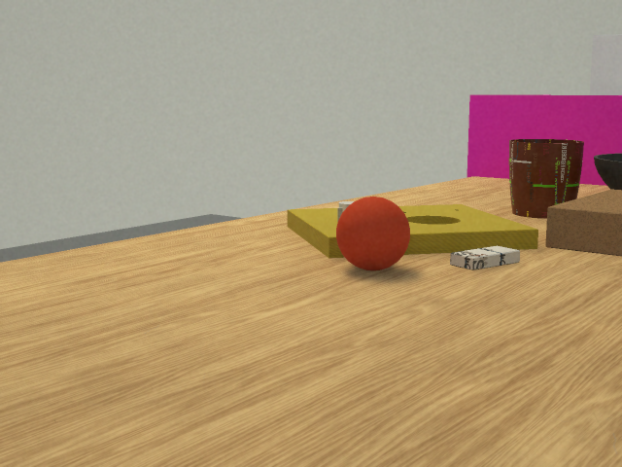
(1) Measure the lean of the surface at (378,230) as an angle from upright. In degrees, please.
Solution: 15 deg
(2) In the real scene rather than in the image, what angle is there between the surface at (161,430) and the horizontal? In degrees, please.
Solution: 0 deg
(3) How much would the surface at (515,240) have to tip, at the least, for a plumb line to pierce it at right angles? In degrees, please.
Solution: 90 deg
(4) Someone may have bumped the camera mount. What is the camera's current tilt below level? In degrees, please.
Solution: 10 deg
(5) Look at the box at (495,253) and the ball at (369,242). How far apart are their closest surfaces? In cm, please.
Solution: 4.0 centimeters
